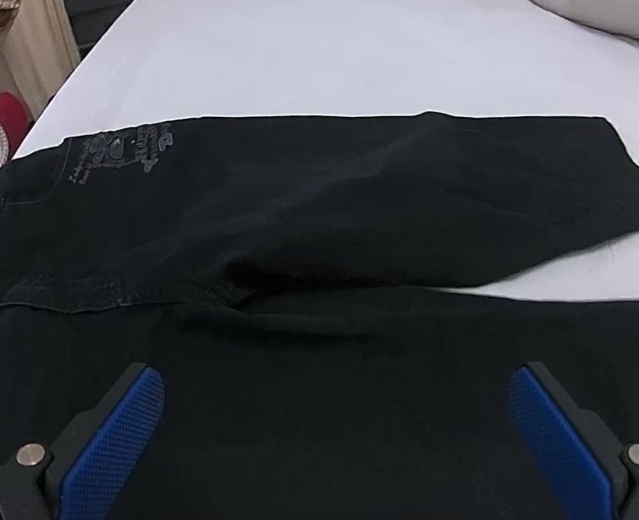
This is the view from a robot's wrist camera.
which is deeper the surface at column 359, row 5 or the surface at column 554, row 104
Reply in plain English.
the surface at column 359, row 5

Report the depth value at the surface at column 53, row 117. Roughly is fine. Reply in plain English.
I'd estimate 488 mm.

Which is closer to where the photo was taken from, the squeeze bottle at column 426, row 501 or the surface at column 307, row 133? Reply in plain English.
This photo doesn't show any squeeze bottle.

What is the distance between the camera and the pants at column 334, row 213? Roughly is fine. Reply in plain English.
Around 300 mm.

